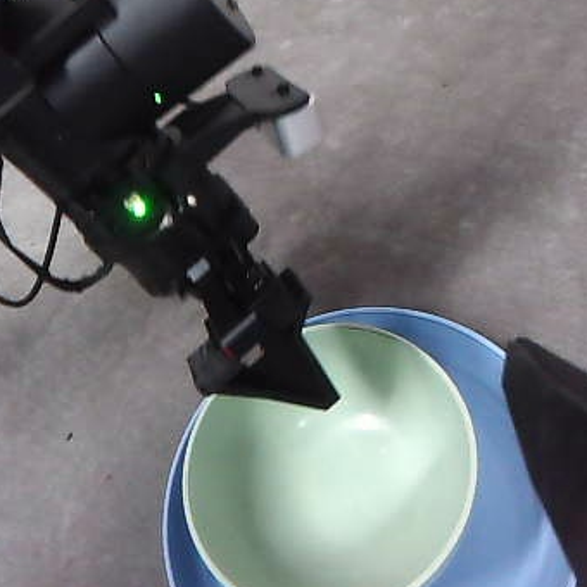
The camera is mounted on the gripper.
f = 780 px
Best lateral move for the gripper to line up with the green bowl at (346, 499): right.
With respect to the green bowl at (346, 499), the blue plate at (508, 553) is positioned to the right in the frame.
